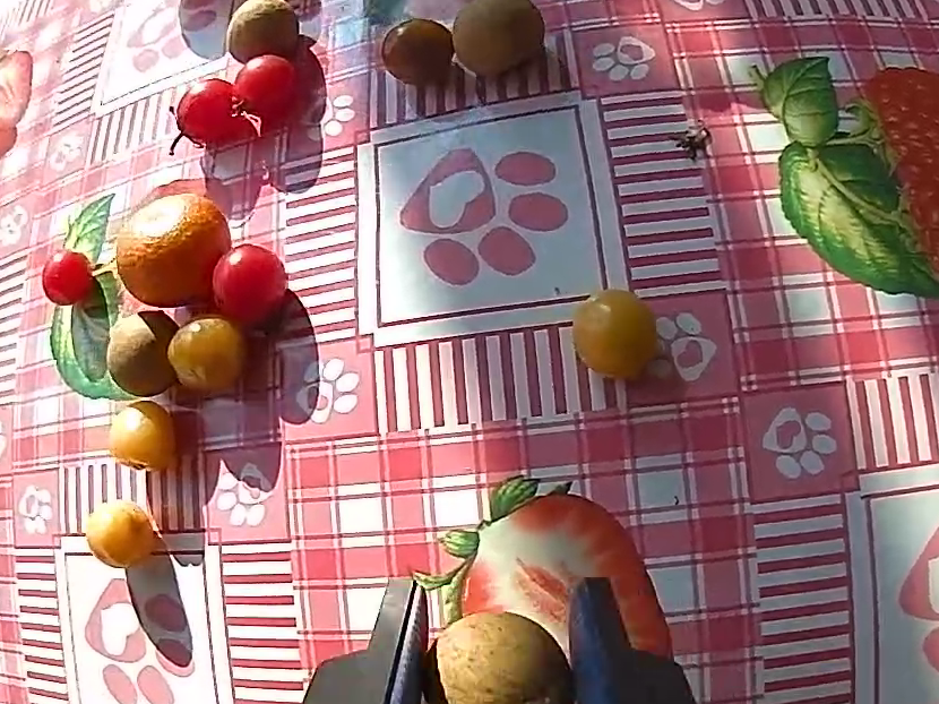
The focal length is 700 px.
(1) Would a hand coming straight in from the left edge of the frame pass the cherry tomato at (250, 278)'s horizontal position before reaching the yellow fruit at (614, 325)'s?
(a) no (b) yes
Solution: b
(2) To stop the yellow fruit at (614, 325) from being pushed sideways into the cherry tomato at (250, 278), which side of the yellow fruit at (614, 325) should a stopper go on, right or left, as the camera sees it?
(a) right (b) left
Solution: b
